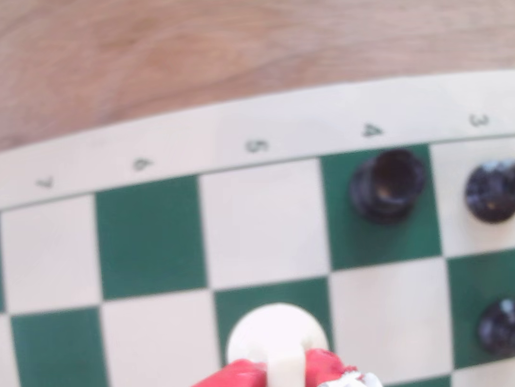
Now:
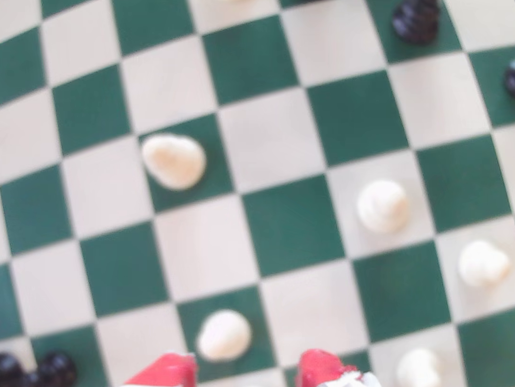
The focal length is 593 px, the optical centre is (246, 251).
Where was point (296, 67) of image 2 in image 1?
out of view
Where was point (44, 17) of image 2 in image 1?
[111, 298]
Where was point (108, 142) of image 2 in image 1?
out of view
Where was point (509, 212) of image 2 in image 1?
out of view
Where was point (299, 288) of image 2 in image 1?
out of view
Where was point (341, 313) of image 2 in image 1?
out of view
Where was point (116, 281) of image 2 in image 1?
out of view
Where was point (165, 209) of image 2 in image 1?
out of view
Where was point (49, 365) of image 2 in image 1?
out of view
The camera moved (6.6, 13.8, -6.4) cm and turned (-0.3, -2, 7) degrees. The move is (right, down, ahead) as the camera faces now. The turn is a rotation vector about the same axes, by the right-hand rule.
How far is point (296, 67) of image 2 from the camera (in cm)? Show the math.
Same point in image 1: out of view, so can't triangulate
Estimated depth ≈ 24.1 cm
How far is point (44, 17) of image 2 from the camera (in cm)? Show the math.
Same point in image 1: (111, 298)
Lens distortion: too large to triangulate
Estimated depth ≈ 25.9 cm
